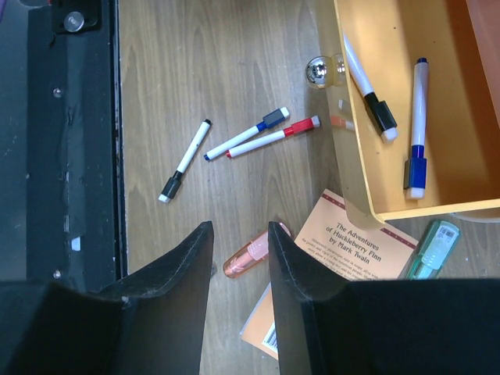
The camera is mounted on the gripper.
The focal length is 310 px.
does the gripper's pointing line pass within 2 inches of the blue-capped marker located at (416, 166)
nope
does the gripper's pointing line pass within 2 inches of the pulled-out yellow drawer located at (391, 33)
nope
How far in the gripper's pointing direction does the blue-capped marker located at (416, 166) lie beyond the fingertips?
approximately 7.6 centimetres
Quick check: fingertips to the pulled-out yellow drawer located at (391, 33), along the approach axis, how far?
approximately 17.9 centimetres
